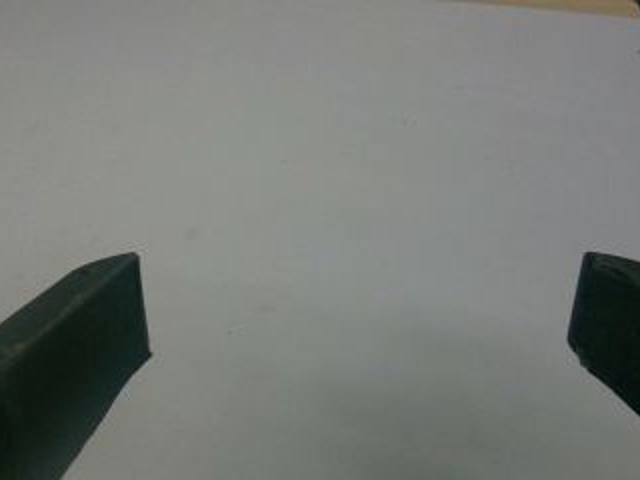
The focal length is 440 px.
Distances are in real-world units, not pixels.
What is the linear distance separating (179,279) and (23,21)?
0.40 metres

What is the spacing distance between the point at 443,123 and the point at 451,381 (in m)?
0.16

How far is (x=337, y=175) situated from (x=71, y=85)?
23.1cm

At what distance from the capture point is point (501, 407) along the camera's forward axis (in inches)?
6.17

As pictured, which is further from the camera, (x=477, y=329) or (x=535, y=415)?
(x=477, y=329)

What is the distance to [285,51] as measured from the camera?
34.1 centimetres

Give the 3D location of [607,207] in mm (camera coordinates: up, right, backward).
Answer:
(16, 141, -214)

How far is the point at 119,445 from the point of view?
15.5cm

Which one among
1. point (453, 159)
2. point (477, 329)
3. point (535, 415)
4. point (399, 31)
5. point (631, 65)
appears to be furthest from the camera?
point (399, 31)

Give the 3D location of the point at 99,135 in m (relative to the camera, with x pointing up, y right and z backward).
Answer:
(0.068, -0.142, -0.277)

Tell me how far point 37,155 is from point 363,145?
0.20 meters

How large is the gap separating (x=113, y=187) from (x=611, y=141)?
0.922 feet

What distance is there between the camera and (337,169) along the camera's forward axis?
0.798 ft

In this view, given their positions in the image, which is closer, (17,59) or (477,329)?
(477,329)

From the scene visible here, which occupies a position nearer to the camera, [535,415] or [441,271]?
[535,415]

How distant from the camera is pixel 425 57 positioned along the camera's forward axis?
1.053 ft

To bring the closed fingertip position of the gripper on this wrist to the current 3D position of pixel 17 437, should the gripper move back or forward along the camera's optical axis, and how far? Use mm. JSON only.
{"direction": "back", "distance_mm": 55}

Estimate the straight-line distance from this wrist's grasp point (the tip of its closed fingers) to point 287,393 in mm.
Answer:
76

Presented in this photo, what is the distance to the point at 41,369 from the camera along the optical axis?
0.200 feet

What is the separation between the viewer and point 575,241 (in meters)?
0.20

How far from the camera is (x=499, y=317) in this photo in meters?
0.18

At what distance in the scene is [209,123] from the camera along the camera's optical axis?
278mm

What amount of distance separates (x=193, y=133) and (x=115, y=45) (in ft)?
0.56

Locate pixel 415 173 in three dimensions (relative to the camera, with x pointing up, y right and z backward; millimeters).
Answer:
(37, 52, -238)

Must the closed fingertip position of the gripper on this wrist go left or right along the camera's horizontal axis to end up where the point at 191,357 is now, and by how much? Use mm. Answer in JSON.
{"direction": "left", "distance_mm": 60}

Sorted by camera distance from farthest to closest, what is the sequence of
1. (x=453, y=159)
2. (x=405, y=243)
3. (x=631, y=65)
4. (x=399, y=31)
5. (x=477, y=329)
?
(x=399, y=31), (x=631, y=65), (x=453, y=159), (x=405, y=243), (x=477, y=329)

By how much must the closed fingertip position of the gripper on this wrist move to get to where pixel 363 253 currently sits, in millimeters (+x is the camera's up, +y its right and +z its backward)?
(0, 13, -93)
